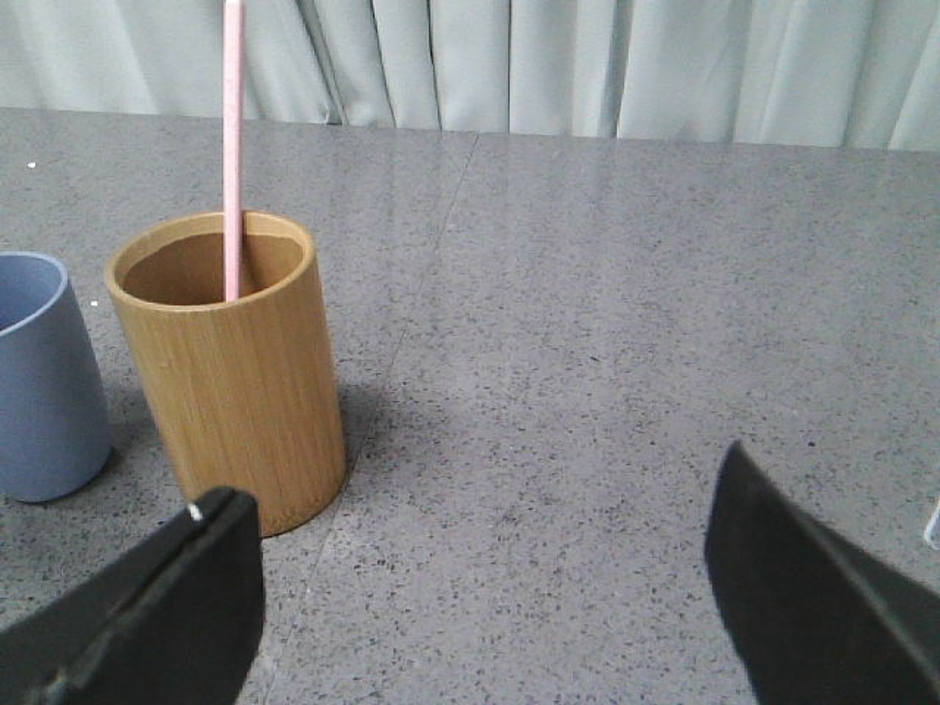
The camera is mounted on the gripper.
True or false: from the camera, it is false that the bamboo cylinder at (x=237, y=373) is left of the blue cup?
true
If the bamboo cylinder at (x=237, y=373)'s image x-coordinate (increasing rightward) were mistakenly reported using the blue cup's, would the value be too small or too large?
too small
